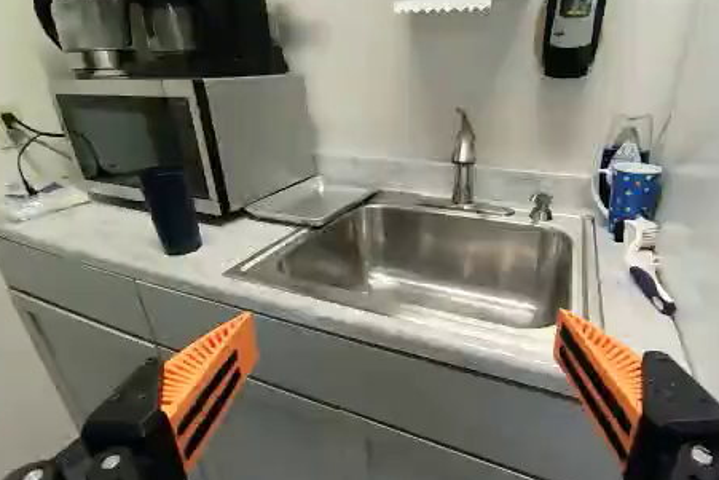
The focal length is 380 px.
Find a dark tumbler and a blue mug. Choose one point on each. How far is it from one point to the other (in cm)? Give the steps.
Dark tumbler: pixel (166, 188), depth: about 67.6 cm
Blue mug: pixel (633, 179), depth: about 72.3 cm
Gap across the image: about 86.3 cm
Depth gap = 72.3 - 67.6 = 4.7 cm
Distance = sqrt(gap across the image^2 + depth gap^2) = sqrt(86.3^2 + 4.7^2) = 86.4 cm
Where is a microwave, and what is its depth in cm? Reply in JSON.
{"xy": [239, 136], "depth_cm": 86.7}
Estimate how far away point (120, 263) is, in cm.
72.3
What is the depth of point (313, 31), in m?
1.01
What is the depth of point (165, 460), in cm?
11.5
